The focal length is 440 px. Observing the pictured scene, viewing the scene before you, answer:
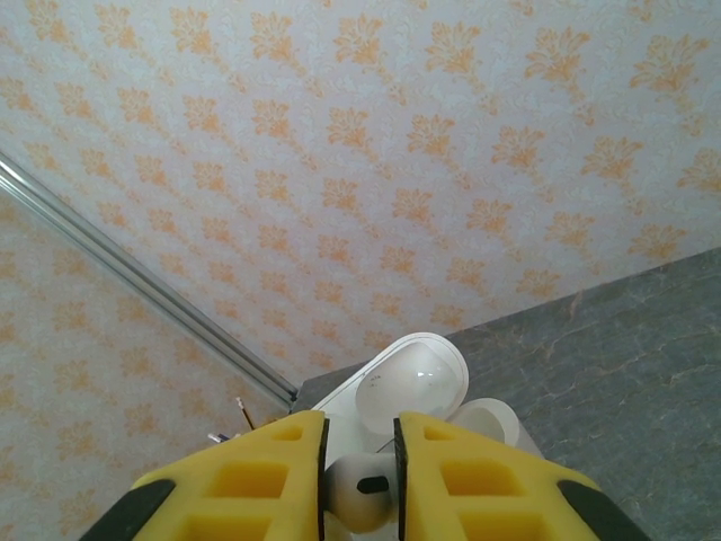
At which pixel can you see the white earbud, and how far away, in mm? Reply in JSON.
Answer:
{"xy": [358, 487], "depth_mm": 78}

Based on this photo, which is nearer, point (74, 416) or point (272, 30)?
point (272, 30)

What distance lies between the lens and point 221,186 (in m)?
0.61

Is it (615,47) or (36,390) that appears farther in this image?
(36,390)

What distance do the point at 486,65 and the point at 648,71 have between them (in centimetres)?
14.3

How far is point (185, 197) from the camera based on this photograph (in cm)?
64.7

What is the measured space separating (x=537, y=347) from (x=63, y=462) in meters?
0.67

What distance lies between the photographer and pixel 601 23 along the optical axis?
0.38 m

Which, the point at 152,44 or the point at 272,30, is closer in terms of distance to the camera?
the point at 272,30

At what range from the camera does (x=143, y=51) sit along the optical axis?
1.663 ft

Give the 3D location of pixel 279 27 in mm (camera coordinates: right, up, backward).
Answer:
(-88, 246, -450)

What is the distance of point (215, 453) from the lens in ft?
0.23

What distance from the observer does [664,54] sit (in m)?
0.38

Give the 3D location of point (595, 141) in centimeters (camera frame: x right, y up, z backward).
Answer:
(23.5, 12.8, -44.5)

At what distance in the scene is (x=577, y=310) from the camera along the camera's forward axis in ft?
1.82

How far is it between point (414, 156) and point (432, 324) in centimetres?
28.7

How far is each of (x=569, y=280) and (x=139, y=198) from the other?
63.3 centimetres

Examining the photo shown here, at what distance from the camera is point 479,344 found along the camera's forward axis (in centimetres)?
63.3
